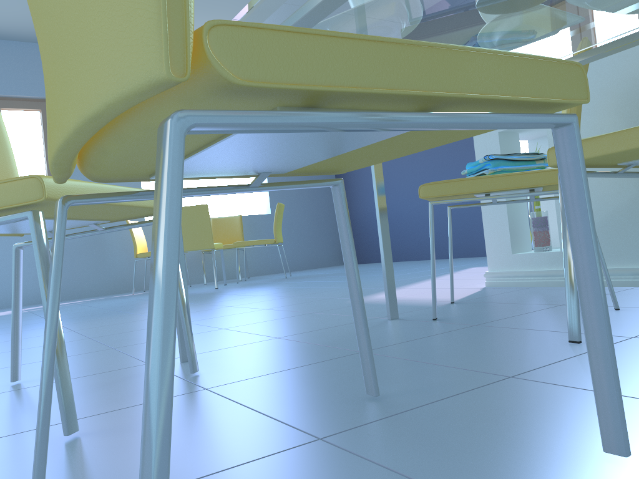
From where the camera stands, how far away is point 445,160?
545 centimetres

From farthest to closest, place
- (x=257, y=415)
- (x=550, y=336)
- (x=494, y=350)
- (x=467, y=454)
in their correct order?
(x=550, y=336), (x=494, y=350), (x=257, y=415), (x=467, y=454)

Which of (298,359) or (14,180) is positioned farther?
(298,359)

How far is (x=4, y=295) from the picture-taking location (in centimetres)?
504

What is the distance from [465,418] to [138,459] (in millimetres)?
403

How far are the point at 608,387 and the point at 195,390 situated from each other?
2.30 feet

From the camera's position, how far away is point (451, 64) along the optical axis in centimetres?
42

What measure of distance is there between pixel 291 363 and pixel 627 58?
1475mm

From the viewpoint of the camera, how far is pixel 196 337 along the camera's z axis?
1.70 m

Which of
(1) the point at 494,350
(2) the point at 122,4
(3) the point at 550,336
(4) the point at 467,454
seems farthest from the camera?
(3) the point at 550,336

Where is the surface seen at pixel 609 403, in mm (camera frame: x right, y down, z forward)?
(273, 154, 521)

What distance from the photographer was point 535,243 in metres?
2.12

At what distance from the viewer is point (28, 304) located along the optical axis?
5141 mm

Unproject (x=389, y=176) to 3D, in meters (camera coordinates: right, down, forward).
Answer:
(0.78, -0.70, 6.18)

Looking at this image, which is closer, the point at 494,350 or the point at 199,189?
the point at 199,189

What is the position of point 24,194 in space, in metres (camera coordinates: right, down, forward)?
(-0.42, -0.06, 0.79)

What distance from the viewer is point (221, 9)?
199 inches

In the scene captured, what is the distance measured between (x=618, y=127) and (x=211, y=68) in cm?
184

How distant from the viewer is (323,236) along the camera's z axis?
6.93 meters

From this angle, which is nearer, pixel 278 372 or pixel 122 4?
pixel 122 4

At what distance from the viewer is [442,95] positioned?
42 cm

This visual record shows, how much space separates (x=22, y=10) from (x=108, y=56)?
17.2 feet

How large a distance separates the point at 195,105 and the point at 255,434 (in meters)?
0.49
